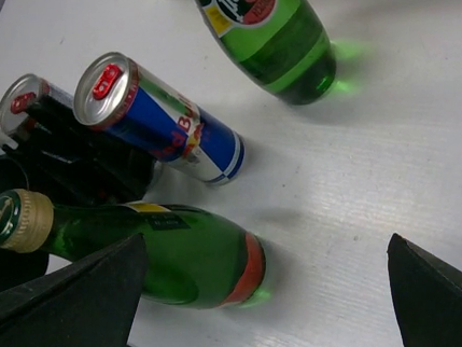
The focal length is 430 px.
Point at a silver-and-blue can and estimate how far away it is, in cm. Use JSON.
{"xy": [122, 100], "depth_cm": 25.4}
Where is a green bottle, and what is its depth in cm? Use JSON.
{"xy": [205, 261], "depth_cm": 25.8}
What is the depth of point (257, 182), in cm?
35.4
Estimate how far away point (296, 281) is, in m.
0.313
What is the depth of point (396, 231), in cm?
28.7
